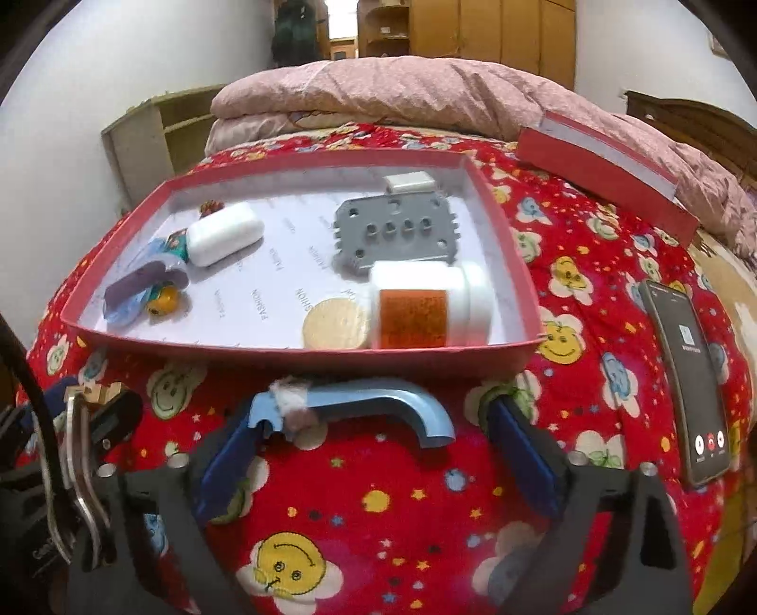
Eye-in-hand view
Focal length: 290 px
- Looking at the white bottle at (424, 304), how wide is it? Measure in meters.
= 0.043
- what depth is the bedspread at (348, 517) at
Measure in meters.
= 0.086
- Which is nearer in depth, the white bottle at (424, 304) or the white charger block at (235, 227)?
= white bottle
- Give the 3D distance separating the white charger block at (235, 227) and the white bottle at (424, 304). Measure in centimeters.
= 13.5
